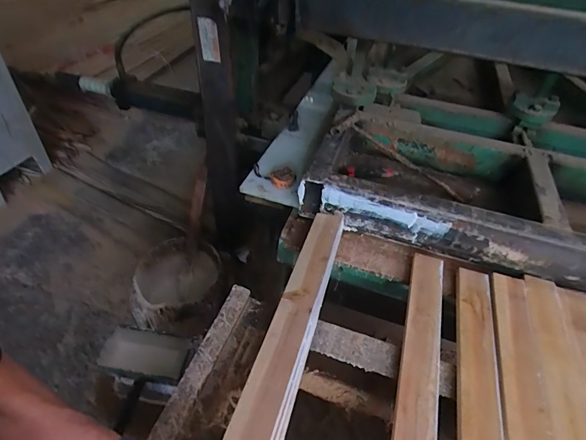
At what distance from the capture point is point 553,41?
0.690 meters

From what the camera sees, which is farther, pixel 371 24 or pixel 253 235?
pixel 253 235

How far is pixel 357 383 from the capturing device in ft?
2.056

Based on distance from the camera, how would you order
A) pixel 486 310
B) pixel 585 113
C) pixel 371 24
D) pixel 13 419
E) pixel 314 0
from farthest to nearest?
pixel 585 113 → pixel 371 24 → pixel 314 0 → pixel 486 310 → pixel 13 419

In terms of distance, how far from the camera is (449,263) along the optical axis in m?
0.768

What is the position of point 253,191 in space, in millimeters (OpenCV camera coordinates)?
(-96, -70, 875)

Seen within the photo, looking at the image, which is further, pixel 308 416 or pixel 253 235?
pixel 253 235

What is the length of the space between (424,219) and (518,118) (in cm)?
54.4

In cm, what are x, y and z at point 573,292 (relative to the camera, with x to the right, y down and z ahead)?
(55.8, 14.5, 71.4)

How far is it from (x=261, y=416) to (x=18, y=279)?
65.46 inches

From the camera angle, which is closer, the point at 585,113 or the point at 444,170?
the point at 444,170

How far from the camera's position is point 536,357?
59.3 centimetres

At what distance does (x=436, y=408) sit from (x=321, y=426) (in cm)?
86.4

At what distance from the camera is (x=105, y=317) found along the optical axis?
5.023ft

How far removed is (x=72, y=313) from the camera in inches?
60.59

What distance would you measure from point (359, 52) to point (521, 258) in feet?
2.059

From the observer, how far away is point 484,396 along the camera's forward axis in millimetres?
537

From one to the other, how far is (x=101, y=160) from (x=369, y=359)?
2194 millimetres

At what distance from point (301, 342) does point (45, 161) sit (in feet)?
7.443

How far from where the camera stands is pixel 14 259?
1718mm

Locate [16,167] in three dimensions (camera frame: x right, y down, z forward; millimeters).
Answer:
(-1643, -311, 2133)

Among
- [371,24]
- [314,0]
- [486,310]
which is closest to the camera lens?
[486,310]

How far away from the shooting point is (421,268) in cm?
72.1
